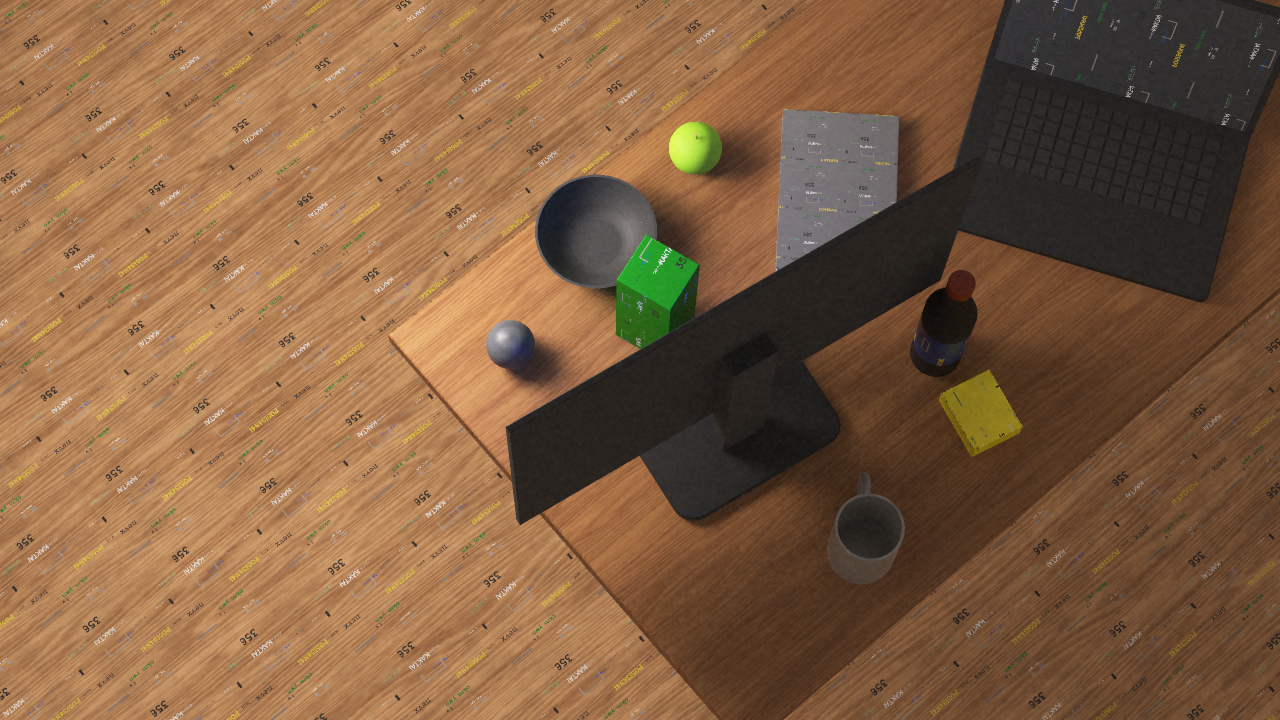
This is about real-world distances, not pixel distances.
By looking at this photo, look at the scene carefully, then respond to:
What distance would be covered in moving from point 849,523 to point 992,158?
48.3 cm

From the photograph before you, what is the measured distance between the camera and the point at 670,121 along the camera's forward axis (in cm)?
309.6

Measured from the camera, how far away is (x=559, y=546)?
377.1cm

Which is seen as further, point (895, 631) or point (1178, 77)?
point (895, 631)

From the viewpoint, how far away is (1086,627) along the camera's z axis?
374.4 cm

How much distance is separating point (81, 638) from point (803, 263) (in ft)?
5.159

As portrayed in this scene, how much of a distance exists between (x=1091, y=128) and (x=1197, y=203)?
0.154 m

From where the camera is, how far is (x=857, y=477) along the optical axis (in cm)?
295.6

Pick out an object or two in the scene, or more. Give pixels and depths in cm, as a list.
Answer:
- mug (865, 536): 293.0 cm
- bowl (592, 229): 304.5 cm

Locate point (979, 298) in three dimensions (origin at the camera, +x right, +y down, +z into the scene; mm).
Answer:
(398, -72, 3029)

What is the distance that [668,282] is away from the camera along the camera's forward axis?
9.299ft

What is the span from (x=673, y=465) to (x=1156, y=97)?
0.734 m

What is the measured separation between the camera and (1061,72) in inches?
121.74

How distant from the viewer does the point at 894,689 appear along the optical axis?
3.710 metres

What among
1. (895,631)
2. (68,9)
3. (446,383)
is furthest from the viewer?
(68,9)

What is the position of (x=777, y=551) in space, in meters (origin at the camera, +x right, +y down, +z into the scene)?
(0.156, 0.217, 2.927)

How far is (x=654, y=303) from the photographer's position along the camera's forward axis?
283.2cm

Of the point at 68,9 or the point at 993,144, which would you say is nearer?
the point at 993,144
